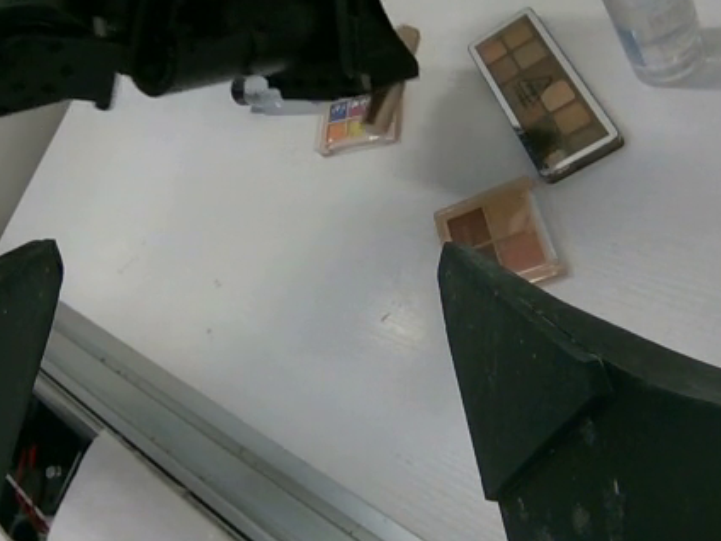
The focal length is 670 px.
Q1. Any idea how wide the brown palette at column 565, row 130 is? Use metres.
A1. I'd say 0.049m.

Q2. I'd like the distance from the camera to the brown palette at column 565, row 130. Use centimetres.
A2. Somewhere near 42.0cm.

